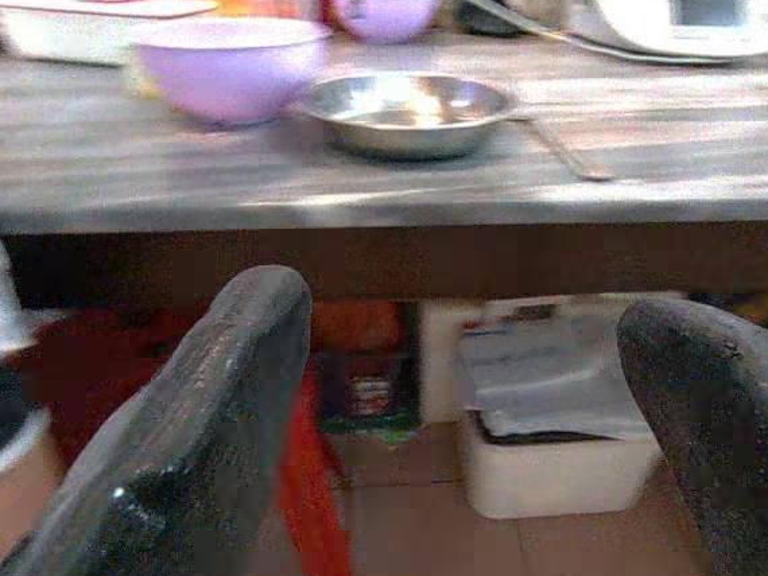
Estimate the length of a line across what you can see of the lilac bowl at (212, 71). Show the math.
True size ≈ 12.1 cm
Edge pixels: (146, 71), (318, 71)
Apparent size = 318 - 146 = 172 px
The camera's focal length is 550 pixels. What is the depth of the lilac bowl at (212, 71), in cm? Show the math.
Depth = focal length × true size / apparent size = 550 × 12.1 / 172 = 38.7 cm
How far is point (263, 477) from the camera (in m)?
0.078
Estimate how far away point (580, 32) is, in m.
0.800
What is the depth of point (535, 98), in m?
0.517
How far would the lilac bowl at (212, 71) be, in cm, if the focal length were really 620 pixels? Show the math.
Depth = focal length × true size / apparent size = 620 × 12.1 / 172 = 43.6 cm
